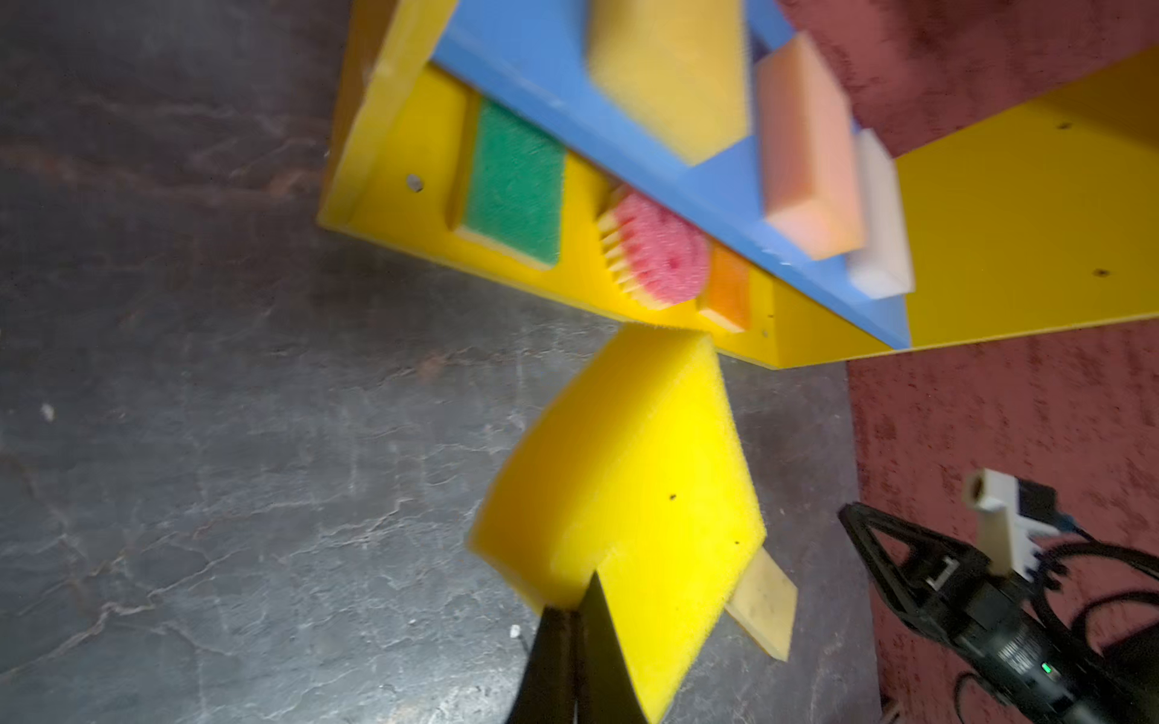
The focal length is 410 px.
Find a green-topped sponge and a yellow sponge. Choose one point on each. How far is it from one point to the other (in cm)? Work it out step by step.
Green-topped sponge: at (509, 189), depth ≈ 26.0 cm
Yellow sponge: at (666, 49), depth ≈ 14.3 cm
Offset in the image plane ≈ 7.4 cm
Depth offset = 26.0 - 14.3 = 11.7 cm
Straight-line distance = √(offset in the image plane² + depth offset²) = √(7.4² + 11.7²) = 13.8 cm
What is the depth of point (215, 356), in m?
0.182
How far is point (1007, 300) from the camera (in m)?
0.364
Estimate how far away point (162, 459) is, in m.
0.167
